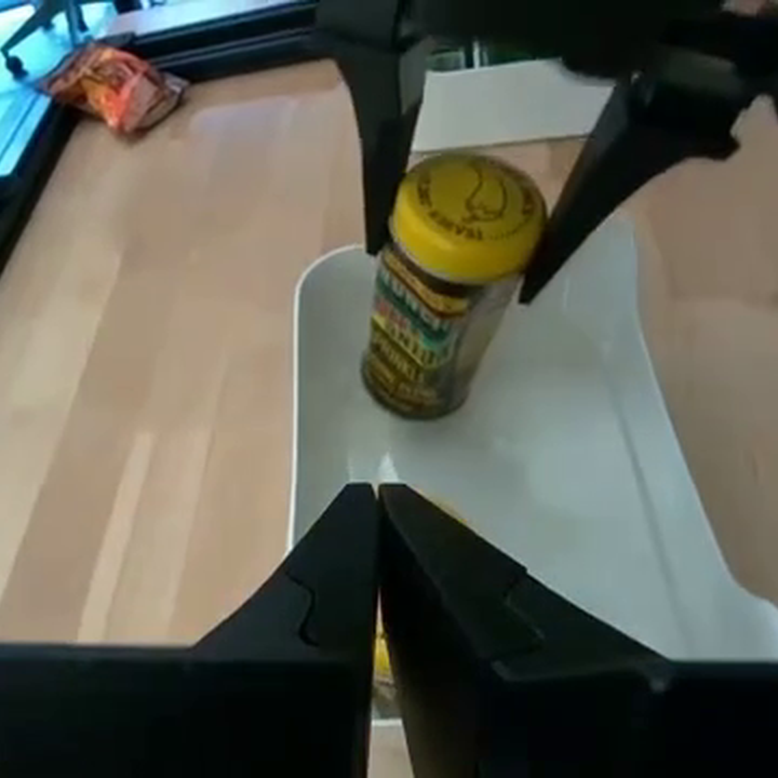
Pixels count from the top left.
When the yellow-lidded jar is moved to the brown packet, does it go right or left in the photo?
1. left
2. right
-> 1
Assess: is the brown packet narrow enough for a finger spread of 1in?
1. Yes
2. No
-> 2
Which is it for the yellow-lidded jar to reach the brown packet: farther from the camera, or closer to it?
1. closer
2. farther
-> 2
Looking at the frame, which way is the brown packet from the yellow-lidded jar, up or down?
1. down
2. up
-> 2
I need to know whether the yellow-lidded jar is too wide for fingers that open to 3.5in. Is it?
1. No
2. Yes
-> 1
